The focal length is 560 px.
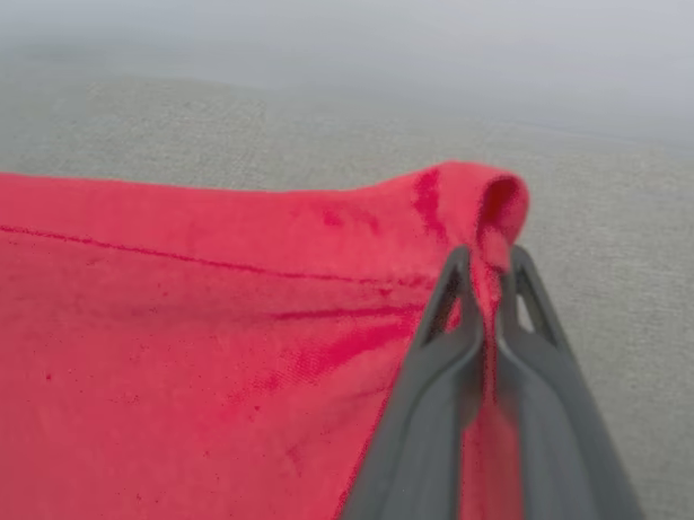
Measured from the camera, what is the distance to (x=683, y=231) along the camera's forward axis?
287mm

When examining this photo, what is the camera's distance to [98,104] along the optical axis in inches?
18.34

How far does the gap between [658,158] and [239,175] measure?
0.276m

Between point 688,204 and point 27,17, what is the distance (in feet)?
2.490

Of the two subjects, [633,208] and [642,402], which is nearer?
[642,402]

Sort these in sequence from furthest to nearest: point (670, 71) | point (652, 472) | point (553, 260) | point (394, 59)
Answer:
point (394, 59)
point (670, 71)
point (553, 260)
point (652, 472)

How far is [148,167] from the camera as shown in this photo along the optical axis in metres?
0.405

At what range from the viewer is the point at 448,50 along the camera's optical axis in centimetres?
50.9

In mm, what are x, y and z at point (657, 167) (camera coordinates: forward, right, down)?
(324, 200, -60)

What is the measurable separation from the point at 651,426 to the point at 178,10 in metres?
0.591

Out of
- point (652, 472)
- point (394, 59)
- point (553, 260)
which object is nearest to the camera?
point (652, 472)

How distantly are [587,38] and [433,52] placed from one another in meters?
0.147

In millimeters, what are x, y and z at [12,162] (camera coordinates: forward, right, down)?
(437, -228, -69)

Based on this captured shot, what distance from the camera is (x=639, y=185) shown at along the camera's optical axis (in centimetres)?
31.6

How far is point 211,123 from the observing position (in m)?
0.425

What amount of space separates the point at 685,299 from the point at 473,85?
0.337 m

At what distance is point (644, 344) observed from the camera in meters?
0.255

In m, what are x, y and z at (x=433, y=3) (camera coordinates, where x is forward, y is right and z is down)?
(0.475, 0.074, -0.228)

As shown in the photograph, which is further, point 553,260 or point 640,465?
point 553,260

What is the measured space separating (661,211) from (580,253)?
2.47 inches

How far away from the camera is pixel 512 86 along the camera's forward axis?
513 millimetres

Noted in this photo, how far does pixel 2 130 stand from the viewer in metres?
0.468

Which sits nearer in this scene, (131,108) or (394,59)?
(131,108)
